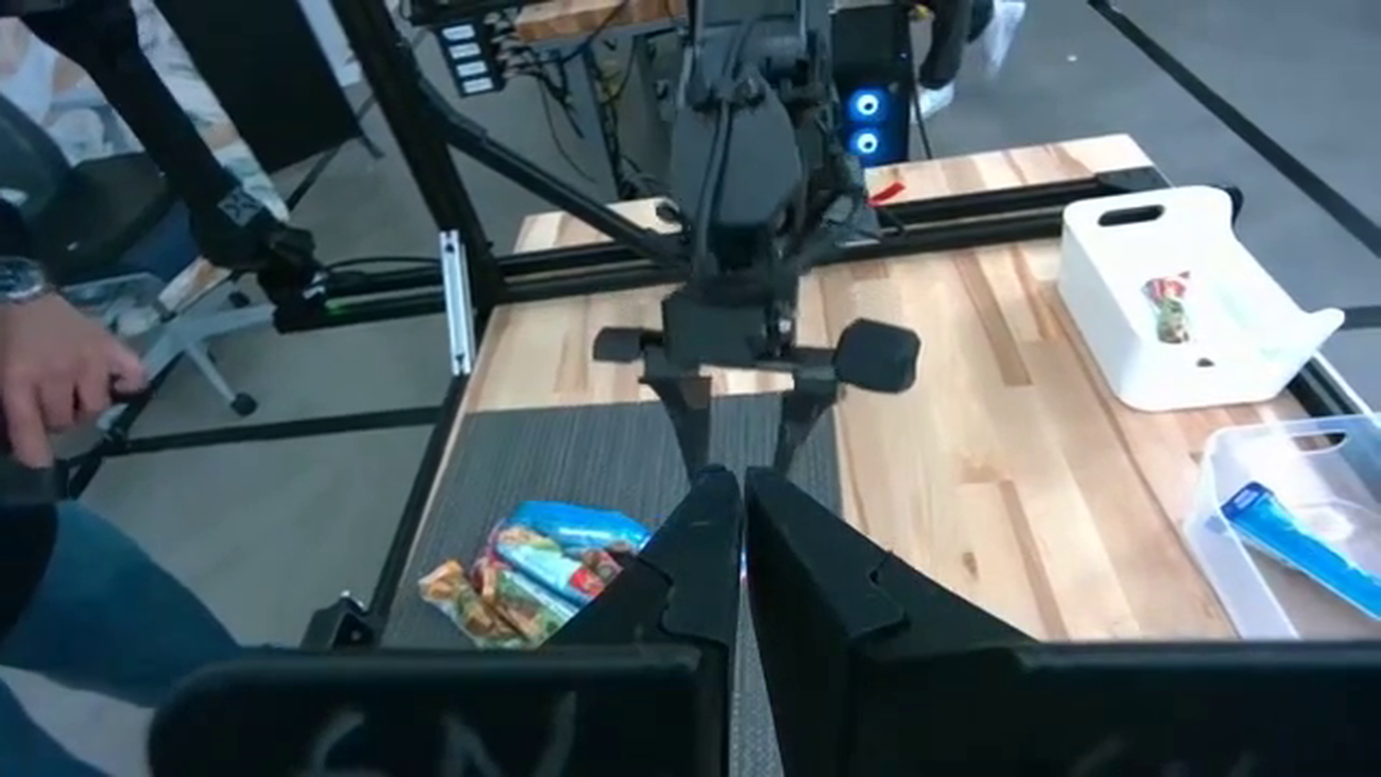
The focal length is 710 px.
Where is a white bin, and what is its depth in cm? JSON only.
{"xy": [1144, 236], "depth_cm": 64.3}
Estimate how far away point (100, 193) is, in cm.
189.6
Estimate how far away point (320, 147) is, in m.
3.319
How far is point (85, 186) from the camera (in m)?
1.949
